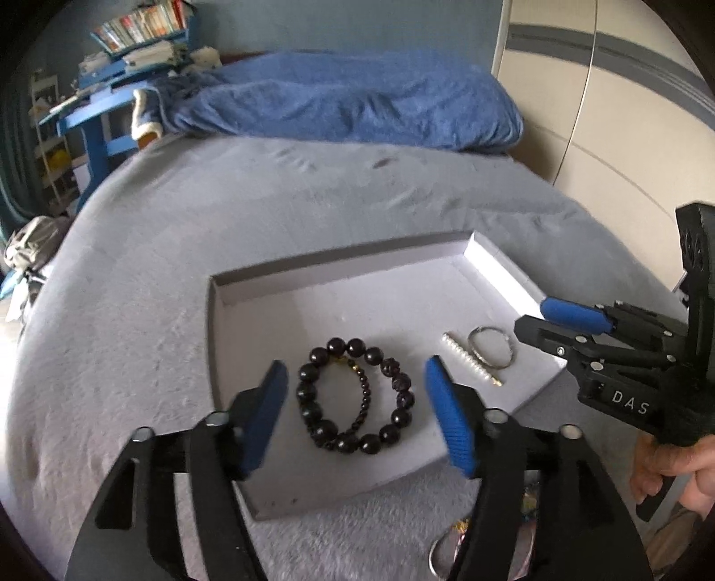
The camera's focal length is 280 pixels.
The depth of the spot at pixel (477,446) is 2.5 in.
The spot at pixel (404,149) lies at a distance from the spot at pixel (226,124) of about 21.9 in.
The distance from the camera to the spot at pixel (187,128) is 24.4 in.
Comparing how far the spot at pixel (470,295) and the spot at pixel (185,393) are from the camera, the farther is the spot at pixel (470,295).
